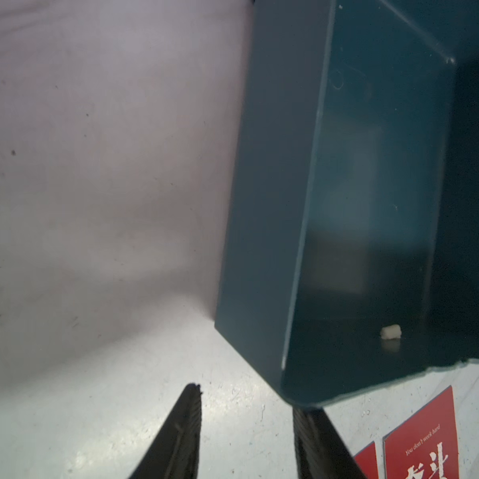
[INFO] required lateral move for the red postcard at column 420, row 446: Right
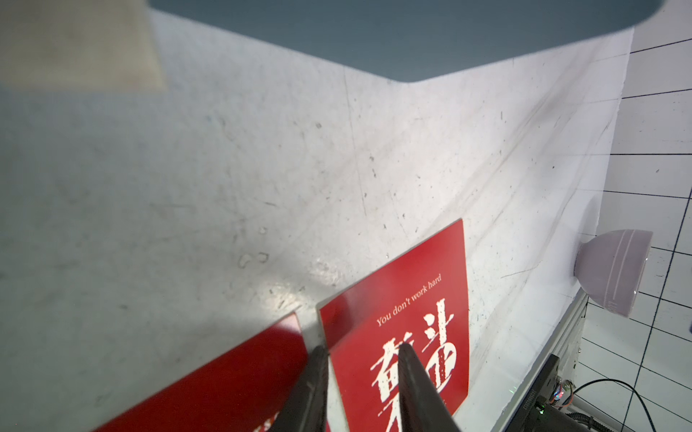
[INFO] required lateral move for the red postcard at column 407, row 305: Right
